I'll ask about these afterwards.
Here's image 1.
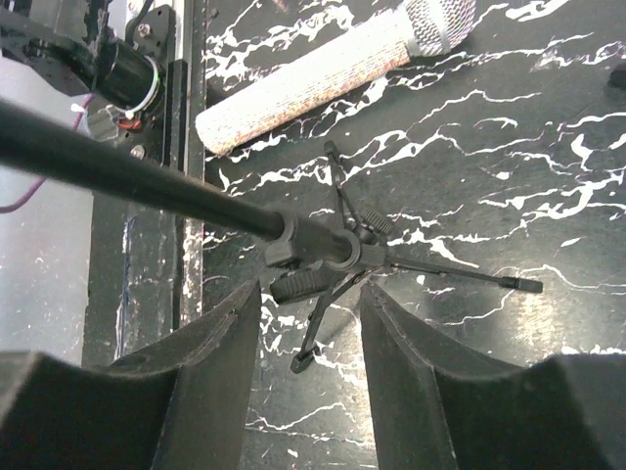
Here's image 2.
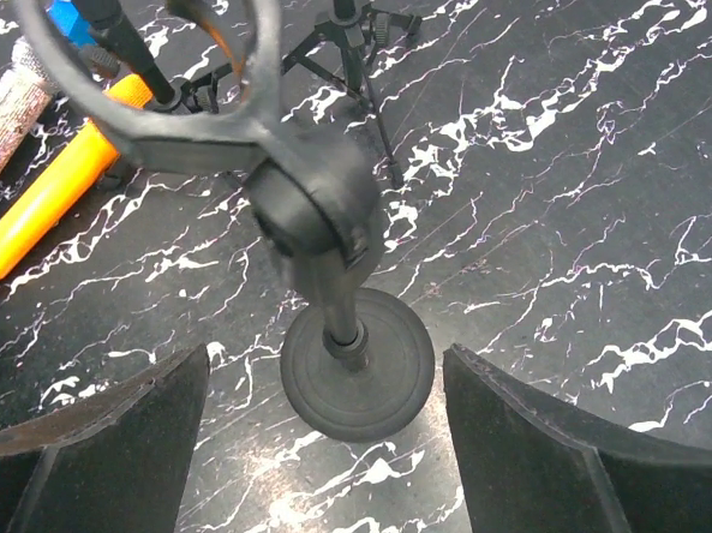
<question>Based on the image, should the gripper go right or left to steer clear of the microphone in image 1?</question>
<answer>left</answer>
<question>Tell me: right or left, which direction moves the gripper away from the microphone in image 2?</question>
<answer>right</answer>
